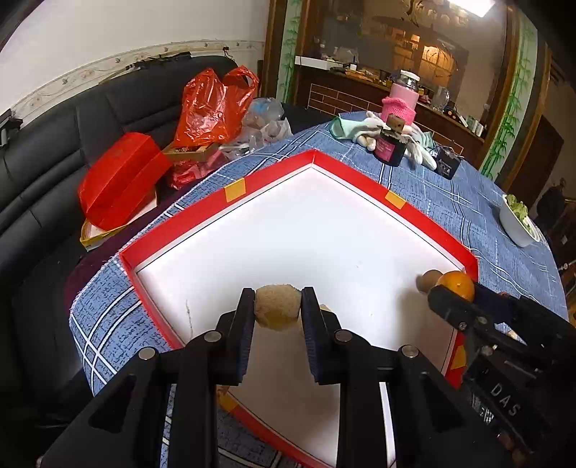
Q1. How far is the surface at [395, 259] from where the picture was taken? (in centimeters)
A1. 19.9 cm

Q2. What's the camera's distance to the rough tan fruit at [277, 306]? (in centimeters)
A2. 11.1 cm

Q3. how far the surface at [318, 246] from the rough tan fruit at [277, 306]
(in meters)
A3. 0.098 m

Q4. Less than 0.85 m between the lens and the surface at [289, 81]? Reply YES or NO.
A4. NO

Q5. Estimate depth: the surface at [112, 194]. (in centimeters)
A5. 50.8 cm

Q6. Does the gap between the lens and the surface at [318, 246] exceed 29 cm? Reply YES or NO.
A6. NO

